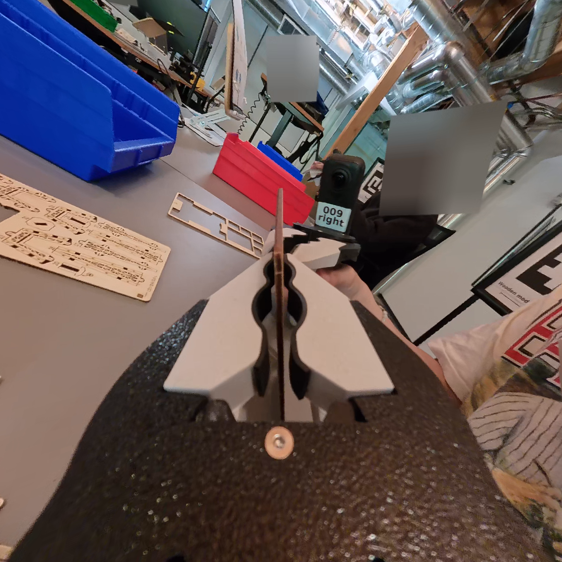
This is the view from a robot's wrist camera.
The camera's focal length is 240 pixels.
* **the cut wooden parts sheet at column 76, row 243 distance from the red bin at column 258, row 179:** 50.5 cm
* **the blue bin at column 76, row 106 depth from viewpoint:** 22.1 cm
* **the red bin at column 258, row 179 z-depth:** 62.6 cm
